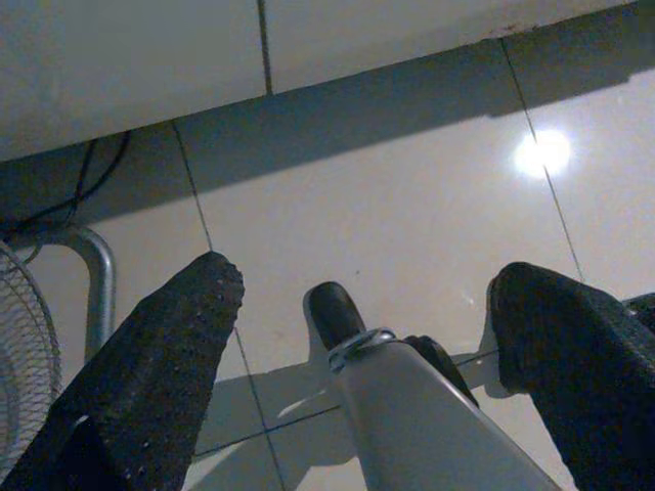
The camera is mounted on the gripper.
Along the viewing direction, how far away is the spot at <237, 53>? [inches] roughly 18.5 inches
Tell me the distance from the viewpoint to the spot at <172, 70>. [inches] roughly 18.2 inches
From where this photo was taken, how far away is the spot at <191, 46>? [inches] roughly 17.0 inches
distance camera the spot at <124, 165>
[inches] roughly 24.9 inches
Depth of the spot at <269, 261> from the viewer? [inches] roughly 25.3 inches
